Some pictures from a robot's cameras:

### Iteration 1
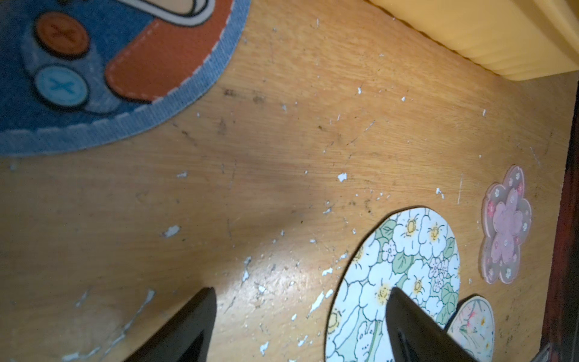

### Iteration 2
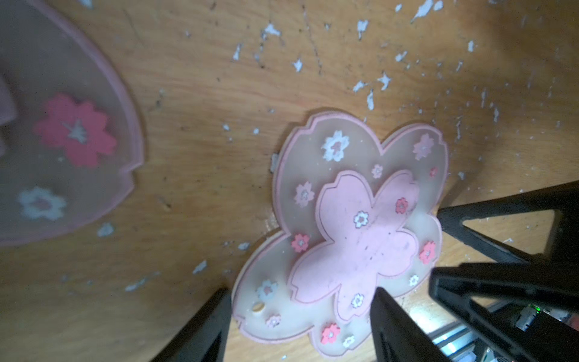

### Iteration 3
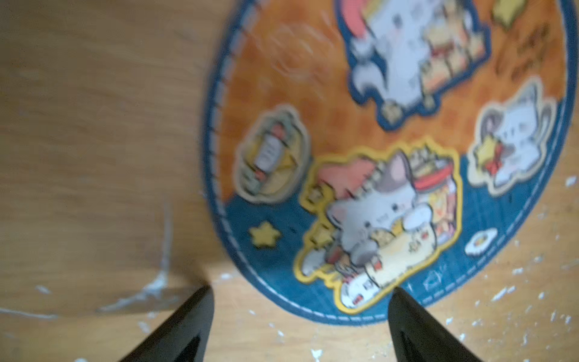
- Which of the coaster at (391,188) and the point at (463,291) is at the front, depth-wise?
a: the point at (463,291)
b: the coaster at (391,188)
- b
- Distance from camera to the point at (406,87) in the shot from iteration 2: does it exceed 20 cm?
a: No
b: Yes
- a
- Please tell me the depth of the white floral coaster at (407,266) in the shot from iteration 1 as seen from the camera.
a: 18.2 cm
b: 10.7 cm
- a
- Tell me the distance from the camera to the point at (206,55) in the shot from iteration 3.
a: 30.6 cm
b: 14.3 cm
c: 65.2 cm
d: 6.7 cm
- d
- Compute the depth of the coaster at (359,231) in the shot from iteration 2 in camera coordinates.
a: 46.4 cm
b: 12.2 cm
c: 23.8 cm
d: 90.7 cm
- b
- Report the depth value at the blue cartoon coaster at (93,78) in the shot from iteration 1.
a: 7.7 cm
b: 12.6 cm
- a
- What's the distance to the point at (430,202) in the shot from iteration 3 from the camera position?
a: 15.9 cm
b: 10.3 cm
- b
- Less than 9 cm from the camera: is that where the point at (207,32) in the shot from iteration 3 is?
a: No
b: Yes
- b
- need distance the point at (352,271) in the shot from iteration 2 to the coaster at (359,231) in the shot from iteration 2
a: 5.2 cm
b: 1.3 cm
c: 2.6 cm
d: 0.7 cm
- c
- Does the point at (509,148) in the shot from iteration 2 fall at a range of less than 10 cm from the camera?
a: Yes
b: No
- b
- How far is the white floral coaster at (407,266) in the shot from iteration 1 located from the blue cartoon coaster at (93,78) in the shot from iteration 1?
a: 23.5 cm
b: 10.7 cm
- a
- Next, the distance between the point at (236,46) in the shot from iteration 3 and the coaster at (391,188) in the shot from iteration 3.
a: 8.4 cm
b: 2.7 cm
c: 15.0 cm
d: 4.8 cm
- a
